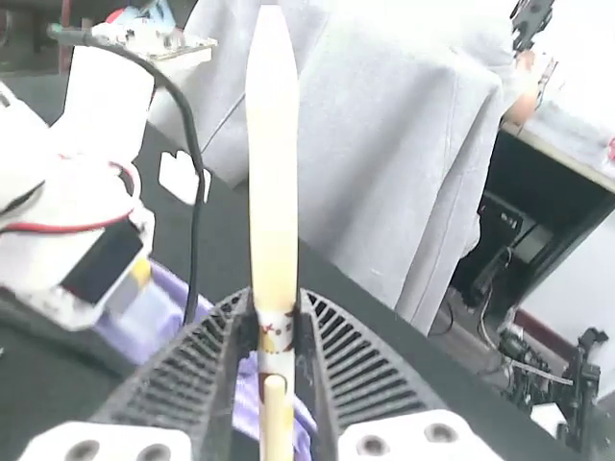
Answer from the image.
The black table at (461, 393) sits 42 cm from the camera.
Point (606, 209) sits 137 cm from the camera.
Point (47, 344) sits 34 cm from the camera.
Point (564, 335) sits 157 cm from the camera.
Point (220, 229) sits 49 cm from the camera.
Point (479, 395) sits 43 cm from the camera.
